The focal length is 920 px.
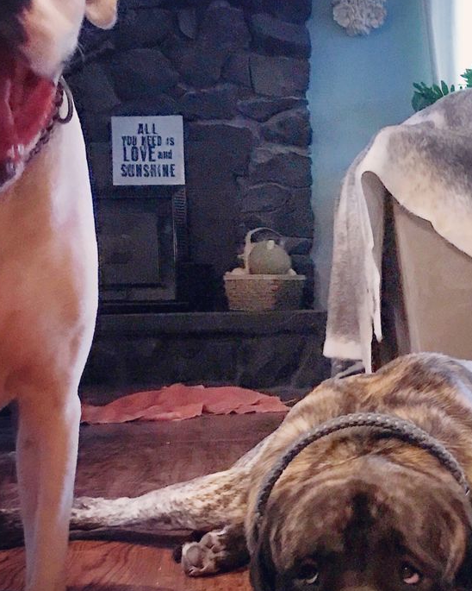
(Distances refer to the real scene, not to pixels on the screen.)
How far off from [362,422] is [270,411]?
330 cm

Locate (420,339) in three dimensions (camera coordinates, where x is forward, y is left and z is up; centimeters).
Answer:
(344, -69, -16)

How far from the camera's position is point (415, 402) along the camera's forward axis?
5.67ft

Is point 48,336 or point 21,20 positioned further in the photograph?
point 48,336

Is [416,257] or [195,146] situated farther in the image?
[195,146]

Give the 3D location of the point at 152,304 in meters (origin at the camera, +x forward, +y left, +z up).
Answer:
(6.06, 0.55, -0.06)

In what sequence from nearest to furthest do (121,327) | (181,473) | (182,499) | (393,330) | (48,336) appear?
(48,336) → (182,499) → (181,473) → (393,330) → (121,327)

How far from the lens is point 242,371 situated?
19.1ft

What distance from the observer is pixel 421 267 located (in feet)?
11.4

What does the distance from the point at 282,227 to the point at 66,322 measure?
5323mm

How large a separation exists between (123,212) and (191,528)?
420 centimetres

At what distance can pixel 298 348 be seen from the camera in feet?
19.2

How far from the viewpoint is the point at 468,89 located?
13.1 ft

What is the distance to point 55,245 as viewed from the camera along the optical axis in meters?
1.18

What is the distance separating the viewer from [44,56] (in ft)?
3.47

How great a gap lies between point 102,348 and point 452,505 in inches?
184

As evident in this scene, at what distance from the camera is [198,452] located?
354 centimetres

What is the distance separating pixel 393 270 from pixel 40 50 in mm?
2942

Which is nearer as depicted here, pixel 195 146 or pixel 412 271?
pixel 412 271

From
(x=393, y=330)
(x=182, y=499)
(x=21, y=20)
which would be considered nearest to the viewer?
(x=21, y=20)

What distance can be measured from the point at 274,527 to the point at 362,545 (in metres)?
0.16

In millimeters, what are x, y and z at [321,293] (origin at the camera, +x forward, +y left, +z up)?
(6592, -610, 10)

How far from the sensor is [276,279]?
5.90 m
